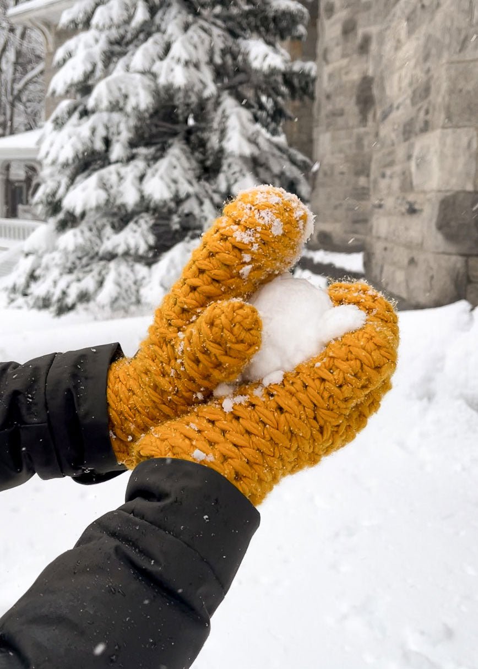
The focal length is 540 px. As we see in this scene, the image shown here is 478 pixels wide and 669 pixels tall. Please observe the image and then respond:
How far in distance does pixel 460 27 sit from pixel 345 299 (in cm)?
315

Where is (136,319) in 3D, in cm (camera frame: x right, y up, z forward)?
(-67, 10, 356)

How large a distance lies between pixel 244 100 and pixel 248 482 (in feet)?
21.3

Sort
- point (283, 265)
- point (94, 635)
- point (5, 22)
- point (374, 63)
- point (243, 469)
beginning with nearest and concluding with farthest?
point (94, 635) → point (243, 469) → point (283, 265) → point (374, 63) → point (5, 22)

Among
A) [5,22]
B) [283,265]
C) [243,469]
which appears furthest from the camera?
[5,22]

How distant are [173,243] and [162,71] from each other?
182 centimetres

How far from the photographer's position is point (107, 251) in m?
6.09

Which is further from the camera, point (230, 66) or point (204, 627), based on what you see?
point (230, 66)

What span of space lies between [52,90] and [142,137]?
53.1 inches

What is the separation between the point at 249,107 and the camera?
6.74 meters

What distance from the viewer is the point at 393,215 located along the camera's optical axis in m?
4.55

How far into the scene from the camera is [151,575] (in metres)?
0.81

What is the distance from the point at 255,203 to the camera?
40.3 inches

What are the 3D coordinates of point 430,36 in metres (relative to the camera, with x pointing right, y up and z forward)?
(1.33, 2.06, 3.74)

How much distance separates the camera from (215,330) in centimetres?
94

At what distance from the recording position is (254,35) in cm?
677

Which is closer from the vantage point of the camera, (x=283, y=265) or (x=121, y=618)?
(x=121, y=618)

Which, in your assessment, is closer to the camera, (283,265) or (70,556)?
(70,556)

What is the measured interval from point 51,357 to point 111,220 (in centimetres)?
531

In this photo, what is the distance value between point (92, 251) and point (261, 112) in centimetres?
278

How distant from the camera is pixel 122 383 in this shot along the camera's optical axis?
1199 mm

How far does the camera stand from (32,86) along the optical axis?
24672 millimetres

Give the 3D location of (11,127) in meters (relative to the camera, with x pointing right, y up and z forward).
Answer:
(-10.11, 9.22, 24.02)
